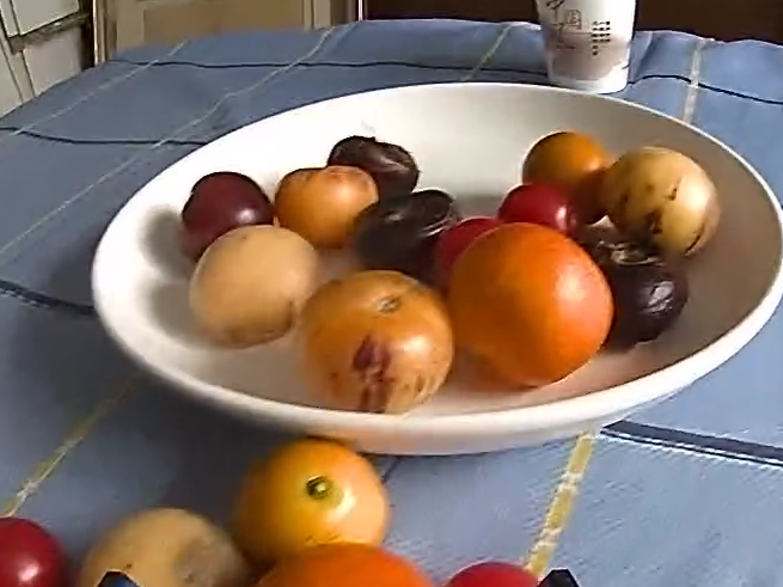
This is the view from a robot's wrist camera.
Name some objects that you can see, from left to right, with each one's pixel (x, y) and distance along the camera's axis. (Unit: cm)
- dark purple fruit: [219, 203], 27.3 cm
- orange fruit: [305, 495], 16.3 cm
- orange fruit: [381, 342], 19.0 cm
- dark purple fruit: [395, 171], 29.7 cm
- dark purple fruit: [403, 233], 25.7 cm
- orange fruit: [526, 300], 18.8 cm
- red cherry tomato: [545, 205], 25.0 cm
- orange fruit: [572, 161], 26.3 cm
- dark purple fruit: [648, 293], 21.4 cm

